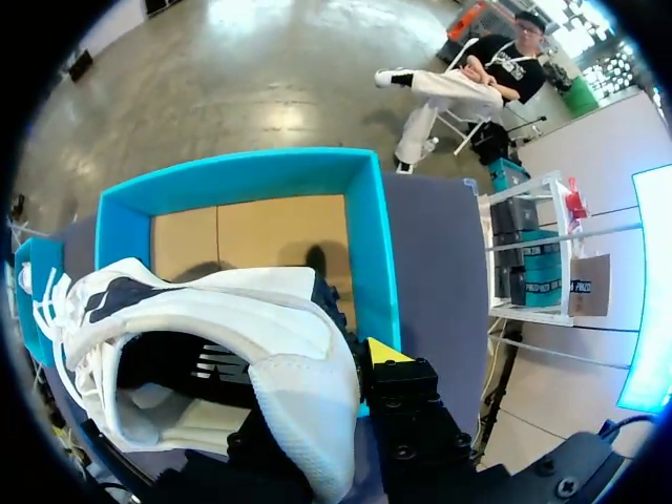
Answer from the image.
the white shoe at 243,316 to the surface at 378,287 straight line (centimeters)	19.7
the surface at 511,108 to the surface at 355,87 straight line (centimeters)	248.9
the surface at 244,256 to the surface at 474,258 straight line (centimeters)	44.8
